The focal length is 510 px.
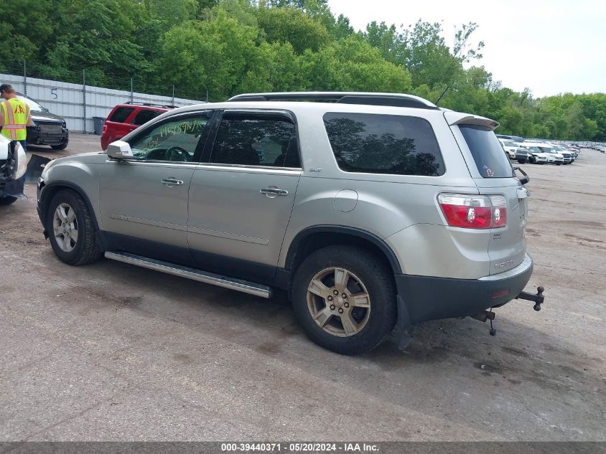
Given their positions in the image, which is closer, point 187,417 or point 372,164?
point 187,417

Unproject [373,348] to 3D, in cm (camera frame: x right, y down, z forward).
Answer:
(57, 98, 405)

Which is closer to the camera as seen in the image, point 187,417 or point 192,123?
point 187,417

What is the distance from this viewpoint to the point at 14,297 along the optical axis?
4.58 m

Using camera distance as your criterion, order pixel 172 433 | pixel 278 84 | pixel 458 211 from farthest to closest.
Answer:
pixel 278 84 → pixel 458 211 → pixel 172 433

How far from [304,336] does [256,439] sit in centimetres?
147

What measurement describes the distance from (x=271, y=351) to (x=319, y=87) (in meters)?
44.3

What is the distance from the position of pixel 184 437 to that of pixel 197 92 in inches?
1437

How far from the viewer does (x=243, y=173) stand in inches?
170

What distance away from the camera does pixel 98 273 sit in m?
5.41

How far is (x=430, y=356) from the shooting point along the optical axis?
161 inches

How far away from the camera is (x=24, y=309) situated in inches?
171

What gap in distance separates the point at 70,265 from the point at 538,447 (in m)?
4.79

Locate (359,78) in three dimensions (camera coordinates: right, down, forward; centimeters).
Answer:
(578, -1525, 5181)

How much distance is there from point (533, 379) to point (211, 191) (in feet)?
9.88

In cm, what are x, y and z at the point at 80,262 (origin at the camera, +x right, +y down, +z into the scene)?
(-242, 38, 548)

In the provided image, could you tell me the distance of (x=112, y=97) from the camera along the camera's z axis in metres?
28.1

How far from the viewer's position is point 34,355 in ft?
11.7

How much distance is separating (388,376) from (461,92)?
71.4 metres

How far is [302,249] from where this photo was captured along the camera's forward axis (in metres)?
4.12

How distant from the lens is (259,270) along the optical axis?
430 centimetres

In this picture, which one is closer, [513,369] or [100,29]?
[513,369]

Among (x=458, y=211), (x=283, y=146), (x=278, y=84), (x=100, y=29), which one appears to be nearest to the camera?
(x=458, y=211)
